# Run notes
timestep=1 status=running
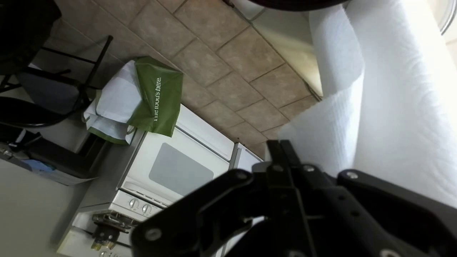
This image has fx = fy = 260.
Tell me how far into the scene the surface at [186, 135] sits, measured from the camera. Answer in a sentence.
The surface at [186, 135] sits about 6.6 feet away.

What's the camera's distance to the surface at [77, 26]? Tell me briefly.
5.4 feet.

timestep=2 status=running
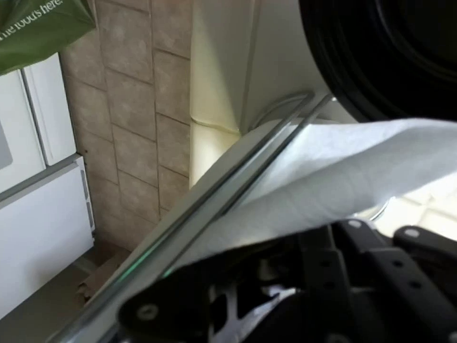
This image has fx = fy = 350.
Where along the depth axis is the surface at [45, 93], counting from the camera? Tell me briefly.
6.1 feet, roughly.

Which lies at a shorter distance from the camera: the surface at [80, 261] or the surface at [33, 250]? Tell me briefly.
The surface at [33, 250], by the look of it.

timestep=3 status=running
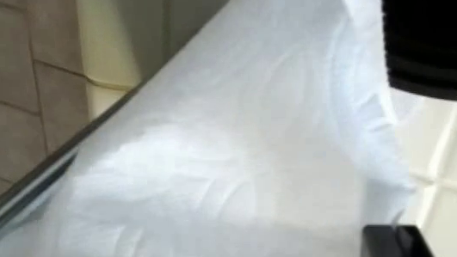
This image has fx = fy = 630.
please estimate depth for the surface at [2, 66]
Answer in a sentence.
The camera is 5.9 feet from the surface at [2, 66].

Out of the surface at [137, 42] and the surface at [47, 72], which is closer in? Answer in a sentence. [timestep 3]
The surface at [137, 42] is closer to the camera.

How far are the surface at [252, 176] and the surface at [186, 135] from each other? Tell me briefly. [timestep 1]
~6.3 feet

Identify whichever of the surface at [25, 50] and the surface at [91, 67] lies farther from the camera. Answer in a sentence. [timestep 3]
The surface at [25, 50] is further away.

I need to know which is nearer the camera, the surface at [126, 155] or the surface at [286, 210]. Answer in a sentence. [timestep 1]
That's the surface at [286, 210].

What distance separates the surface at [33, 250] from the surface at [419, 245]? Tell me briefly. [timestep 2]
Around 7.8 feet, point to point.

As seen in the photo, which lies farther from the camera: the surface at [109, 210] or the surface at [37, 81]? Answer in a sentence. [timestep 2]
The more distant is the surface at [109, 210].

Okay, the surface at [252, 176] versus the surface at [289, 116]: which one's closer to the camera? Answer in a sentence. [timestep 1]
The surface at [252, 176] is in front.

